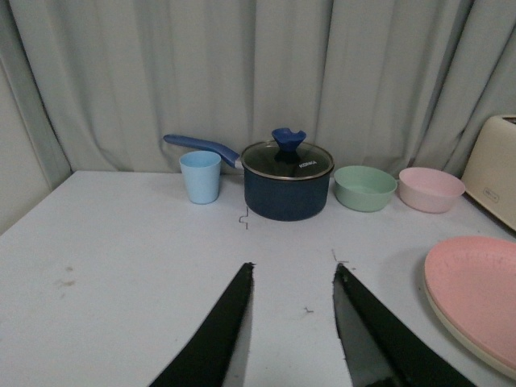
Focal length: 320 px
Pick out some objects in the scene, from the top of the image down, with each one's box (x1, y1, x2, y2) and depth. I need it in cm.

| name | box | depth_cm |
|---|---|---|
| gray curtain | [10, 0, 516, 175] | 59.9 |
| cream toaster | [462, 115, 516, 231] | 59.7 |
| dark blue saucepan | [164, 128, 334, 221] | 52.7 |
| light blue cup | [180, 151, 221, 204] | 57.9 |
| green bowl | [334, 166, 397, 212] | 67.5 |
| pink bowl | [399, 168, 465, 213] | 67.2 |
| pink plate | [424, 236, 516, 379] | 44.5 |

